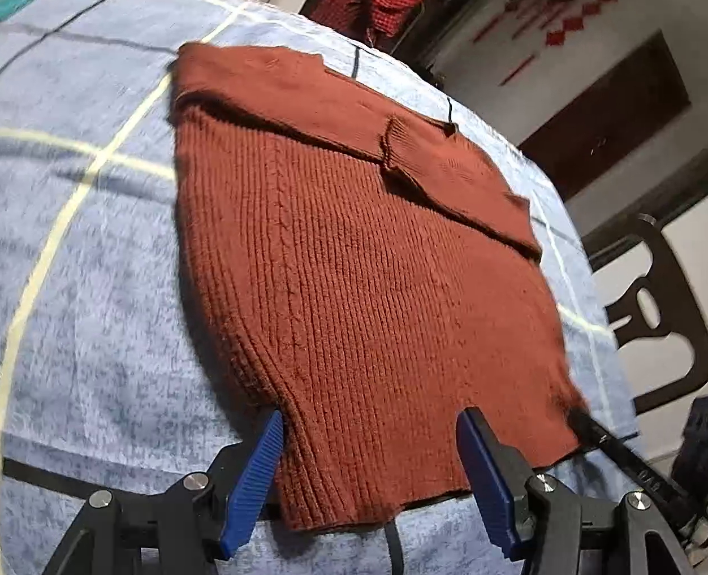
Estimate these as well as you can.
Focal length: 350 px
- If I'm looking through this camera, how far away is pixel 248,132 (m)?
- 0.198 metres
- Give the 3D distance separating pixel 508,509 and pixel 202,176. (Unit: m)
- 0.187 metres
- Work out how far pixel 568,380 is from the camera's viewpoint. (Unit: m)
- 0.257 metres
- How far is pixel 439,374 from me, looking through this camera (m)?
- 0.184 metres
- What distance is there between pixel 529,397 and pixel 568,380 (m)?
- 0.071 metres
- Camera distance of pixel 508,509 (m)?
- 0.063 metres
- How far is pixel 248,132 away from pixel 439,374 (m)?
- 0.187 metres
